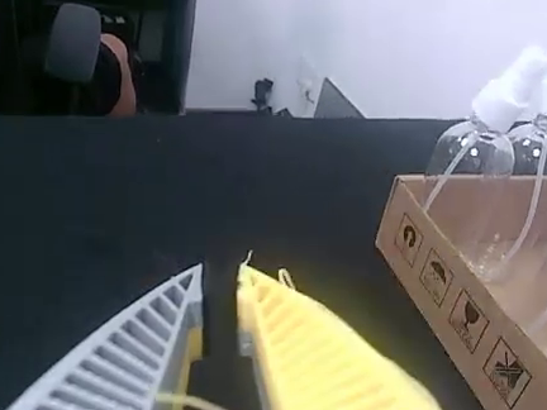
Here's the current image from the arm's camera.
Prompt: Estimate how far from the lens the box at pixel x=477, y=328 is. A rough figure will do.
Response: 0.28 metres

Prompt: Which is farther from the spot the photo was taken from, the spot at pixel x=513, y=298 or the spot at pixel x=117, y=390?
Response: the spot at pixel x=513, y=298

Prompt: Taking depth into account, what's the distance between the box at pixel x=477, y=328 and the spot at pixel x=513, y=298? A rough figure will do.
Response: 0.09 metres

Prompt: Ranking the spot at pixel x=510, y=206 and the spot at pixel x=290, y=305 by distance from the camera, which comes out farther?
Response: the spot at pixel x=510, y=206

